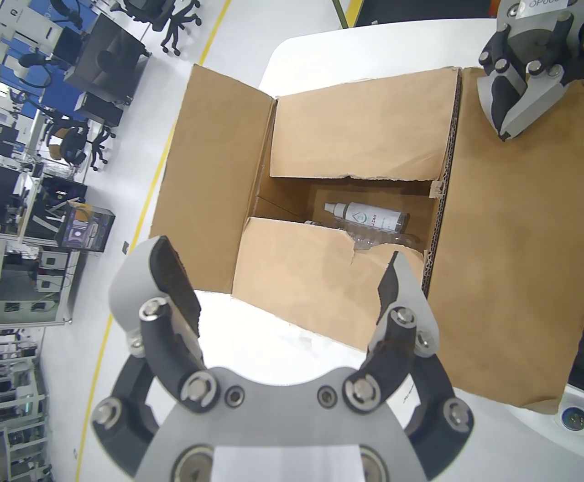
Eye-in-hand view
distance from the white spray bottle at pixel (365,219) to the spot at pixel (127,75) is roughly 369 centimeters
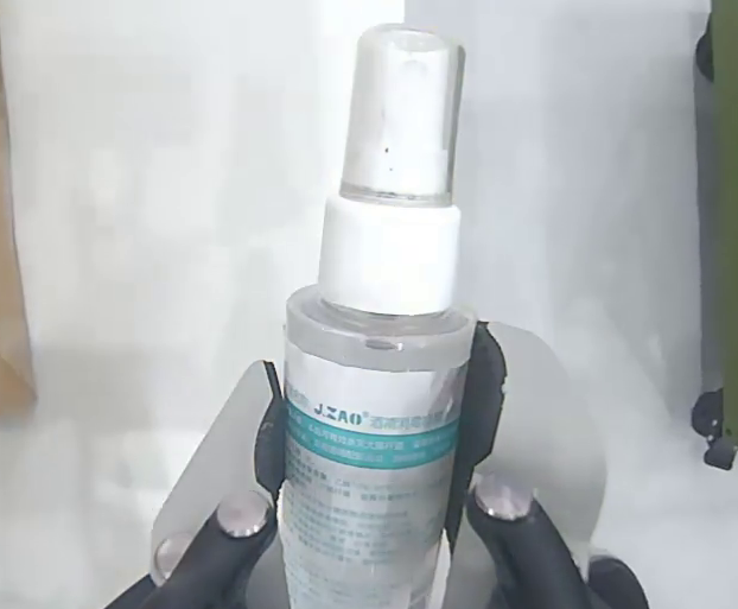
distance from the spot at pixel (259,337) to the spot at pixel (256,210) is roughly 6 centimeters
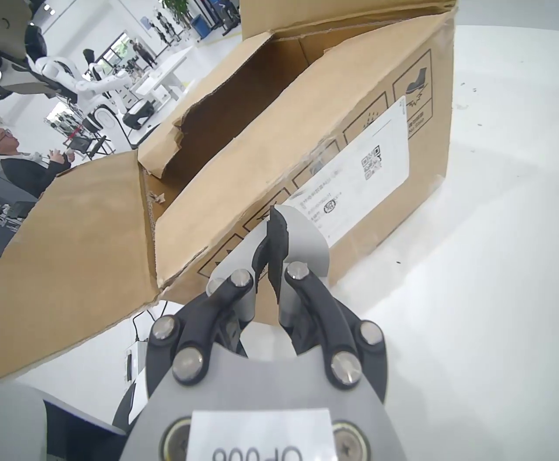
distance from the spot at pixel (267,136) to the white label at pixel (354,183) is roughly 7 centimeters
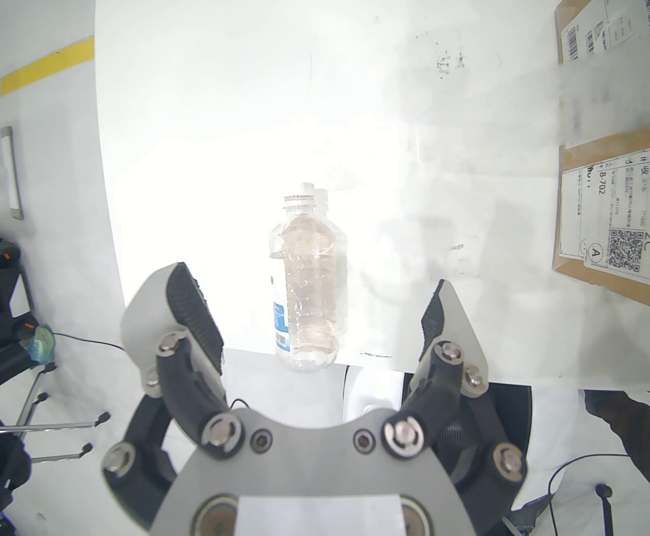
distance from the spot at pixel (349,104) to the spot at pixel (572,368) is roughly 36 centimeters
